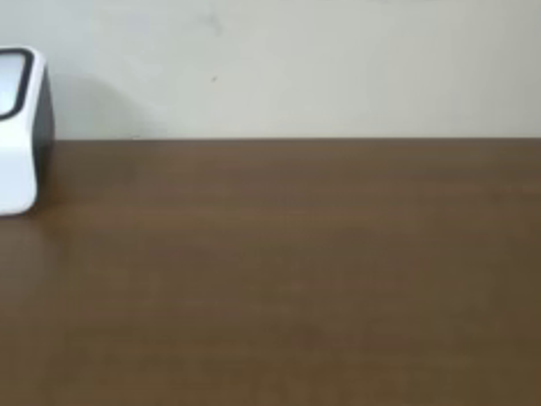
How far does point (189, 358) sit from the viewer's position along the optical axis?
383mm

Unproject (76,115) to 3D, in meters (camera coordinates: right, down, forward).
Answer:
(-0.168, -0.075, 0.638)

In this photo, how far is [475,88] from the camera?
0.606 metres

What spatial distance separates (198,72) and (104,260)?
0.209 m

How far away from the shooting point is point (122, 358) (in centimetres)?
38.3

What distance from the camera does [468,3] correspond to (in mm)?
574

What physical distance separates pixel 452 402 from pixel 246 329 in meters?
0.115

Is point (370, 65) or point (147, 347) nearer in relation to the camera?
point (147, 347)

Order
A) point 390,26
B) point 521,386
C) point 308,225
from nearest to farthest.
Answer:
point 521,386 → point 308,225 → point 390,26

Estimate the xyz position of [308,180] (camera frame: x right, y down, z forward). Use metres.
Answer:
(0.028, -0.017, 0.566)

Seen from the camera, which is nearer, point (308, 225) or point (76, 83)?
point (308, 225)

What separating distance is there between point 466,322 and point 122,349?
0.610 feet

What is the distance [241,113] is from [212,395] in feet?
1.047

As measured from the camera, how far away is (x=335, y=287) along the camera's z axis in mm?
439

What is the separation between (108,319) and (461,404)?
0.633 feet

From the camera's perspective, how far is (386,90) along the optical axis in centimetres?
61.1

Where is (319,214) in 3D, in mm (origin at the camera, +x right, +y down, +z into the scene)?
(33, 8, 517)

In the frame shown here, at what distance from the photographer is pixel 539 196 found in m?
0.535

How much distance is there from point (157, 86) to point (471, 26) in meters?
0.254

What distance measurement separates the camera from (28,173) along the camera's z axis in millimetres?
510

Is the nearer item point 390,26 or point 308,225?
point 308,225

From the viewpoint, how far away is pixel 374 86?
2.003 ft

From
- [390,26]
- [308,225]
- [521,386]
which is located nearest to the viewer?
[521,386]
